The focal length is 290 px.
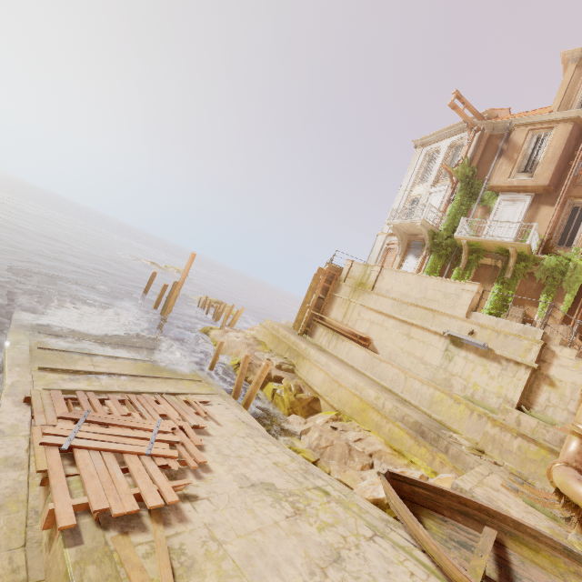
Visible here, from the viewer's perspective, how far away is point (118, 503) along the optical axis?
4547mm

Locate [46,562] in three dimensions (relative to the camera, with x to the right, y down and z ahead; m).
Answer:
(-3.34, 3.72, 3.99)

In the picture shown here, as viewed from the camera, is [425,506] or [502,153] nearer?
[425,506]

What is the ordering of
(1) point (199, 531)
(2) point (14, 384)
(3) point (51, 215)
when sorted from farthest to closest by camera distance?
(3) point (51, 215), (2) point (14, 384), (1) point (199, 531)

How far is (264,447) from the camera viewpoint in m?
8.53

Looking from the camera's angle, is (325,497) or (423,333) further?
(423,333)

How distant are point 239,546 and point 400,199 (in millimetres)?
24539

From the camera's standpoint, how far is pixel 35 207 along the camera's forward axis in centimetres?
7906

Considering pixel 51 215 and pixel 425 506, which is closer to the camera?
pixel 425 506

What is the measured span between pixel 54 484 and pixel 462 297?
1363 centimetres

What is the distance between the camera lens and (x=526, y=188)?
1644cm

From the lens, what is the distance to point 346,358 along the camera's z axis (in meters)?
15.7

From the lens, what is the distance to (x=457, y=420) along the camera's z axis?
35.1ft

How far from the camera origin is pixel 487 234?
1733cm

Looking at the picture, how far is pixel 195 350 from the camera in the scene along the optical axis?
19297mm

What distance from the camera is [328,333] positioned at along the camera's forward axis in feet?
57.1

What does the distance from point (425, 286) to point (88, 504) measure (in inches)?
543

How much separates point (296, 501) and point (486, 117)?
2406cm

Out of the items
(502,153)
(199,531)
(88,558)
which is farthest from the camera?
(502,153)

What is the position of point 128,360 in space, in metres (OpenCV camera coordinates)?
(-6.81, 2.92, 12.21)

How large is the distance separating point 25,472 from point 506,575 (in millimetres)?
8901

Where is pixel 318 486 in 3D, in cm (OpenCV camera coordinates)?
(69, 483, 720)

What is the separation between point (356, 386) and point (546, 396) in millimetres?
6297
